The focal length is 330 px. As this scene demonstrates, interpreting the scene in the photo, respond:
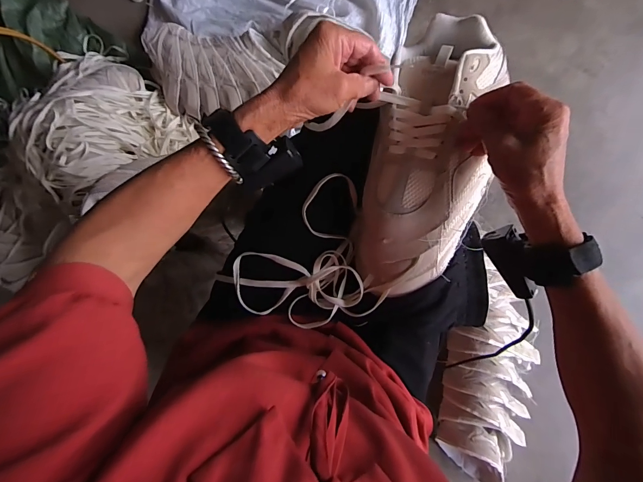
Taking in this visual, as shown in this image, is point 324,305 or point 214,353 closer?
point 214,353

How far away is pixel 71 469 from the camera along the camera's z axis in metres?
0.168

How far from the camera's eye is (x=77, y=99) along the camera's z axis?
84.1cm

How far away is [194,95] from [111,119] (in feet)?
0.724

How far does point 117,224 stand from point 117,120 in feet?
2.558

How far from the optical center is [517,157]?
283mm

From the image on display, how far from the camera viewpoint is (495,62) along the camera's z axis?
34.1 cm

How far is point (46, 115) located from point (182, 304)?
1.975 feet

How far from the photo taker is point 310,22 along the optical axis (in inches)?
34.57

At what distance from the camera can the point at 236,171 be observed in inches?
11.37

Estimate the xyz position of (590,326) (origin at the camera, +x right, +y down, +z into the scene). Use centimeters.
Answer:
(22.1, 7.0, 27.0)

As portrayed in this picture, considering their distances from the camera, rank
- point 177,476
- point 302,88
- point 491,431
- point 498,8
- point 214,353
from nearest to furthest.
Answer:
point 177,476 → point 302,88 → point 214,353 → point 491,431 → point 498,8

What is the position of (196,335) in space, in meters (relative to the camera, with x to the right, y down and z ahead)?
(-0.162, 0.123, 0.426)

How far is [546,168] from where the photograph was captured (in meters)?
0.275

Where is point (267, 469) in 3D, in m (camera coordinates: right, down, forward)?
(-0.034, 0.144, 0.206)

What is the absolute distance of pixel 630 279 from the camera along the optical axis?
98.6 centimetres

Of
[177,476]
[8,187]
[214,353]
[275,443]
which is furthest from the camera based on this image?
[8,187]

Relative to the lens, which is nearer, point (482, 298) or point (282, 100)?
point (282, 100)

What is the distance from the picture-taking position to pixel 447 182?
13.84 inches

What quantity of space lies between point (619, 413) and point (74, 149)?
1036 mm

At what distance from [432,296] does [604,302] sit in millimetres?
181

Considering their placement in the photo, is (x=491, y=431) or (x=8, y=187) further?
(x=8, y=187)

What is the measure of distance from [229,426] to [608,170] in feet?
4.136
